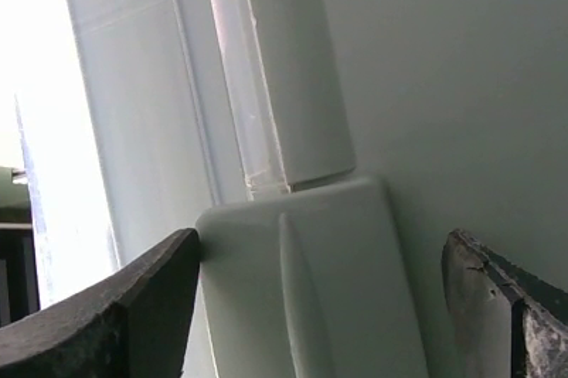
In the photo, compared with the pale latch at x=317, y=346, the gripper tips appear higher.
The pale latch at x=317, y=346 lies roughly 1.1 inches from the fingertips.
